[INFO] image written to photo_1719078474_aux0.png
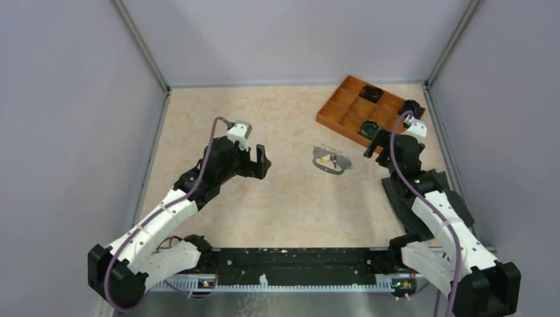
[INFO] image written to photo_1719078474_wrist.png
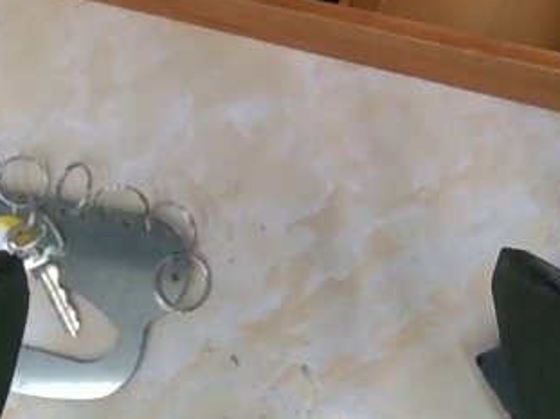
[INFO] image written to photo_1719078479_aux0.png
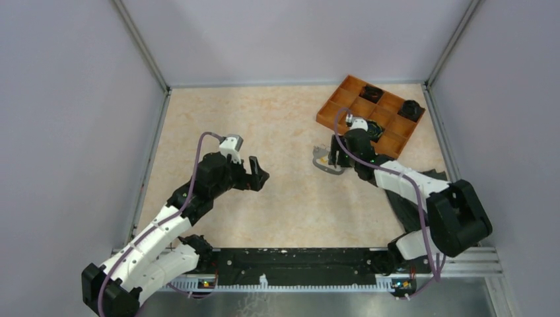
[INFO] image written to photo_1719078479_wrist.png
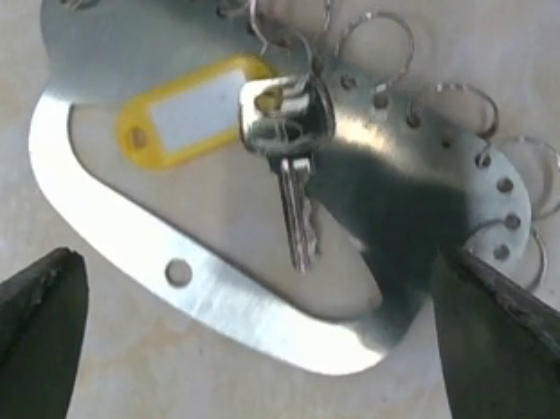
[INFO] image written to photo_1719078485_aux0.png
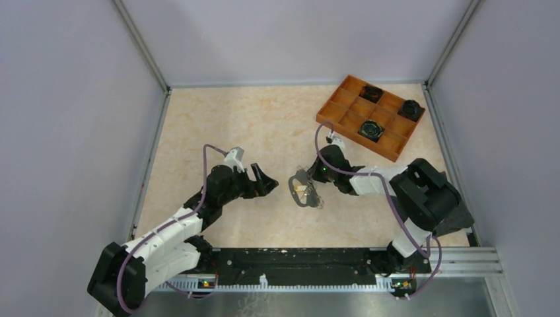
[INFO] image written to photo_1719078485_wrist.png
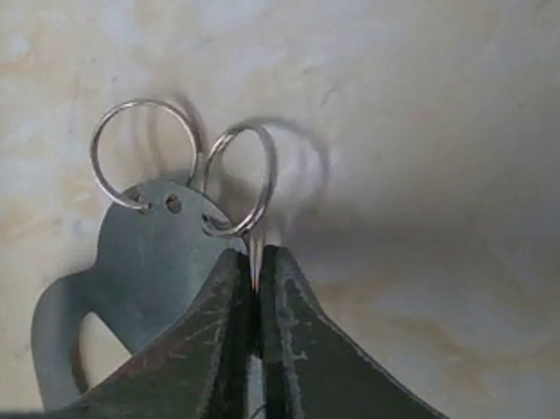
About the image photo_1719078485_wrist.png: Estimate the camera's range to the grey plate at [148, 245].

0.171 m

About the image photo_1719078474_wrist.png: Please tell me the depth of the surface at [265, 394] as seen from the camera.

0.310 m

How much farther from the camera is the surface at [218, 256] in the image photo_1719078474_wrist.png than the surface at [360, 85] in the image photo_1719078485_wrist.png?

0.181 m

